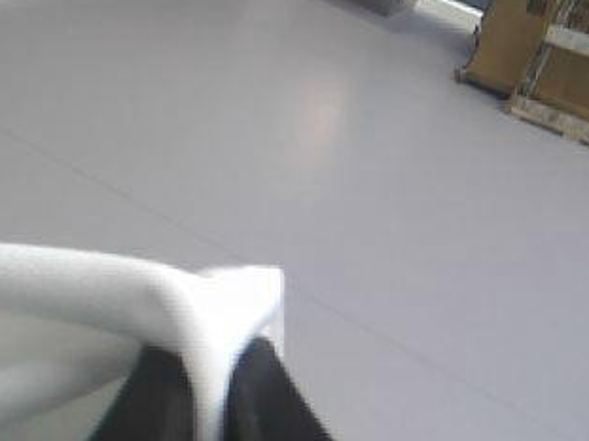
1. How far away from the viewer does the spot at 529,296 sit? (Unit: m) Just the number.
3.00
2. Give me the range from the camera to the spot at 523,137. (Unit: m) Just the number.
4.28
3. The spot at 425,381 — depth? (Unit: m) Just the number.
2.40
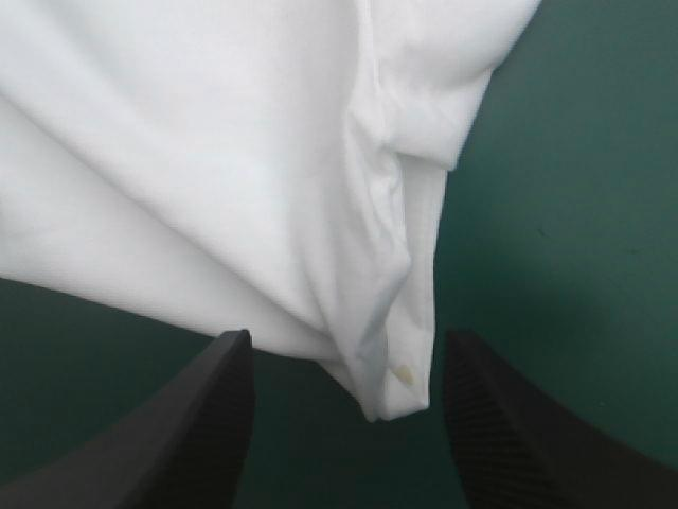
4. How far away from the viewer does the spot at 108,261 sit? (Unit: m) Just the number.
0.18
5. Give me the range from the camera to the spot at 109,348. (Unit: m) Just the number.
0.18
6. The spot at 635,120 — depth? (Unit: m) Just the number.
0.15
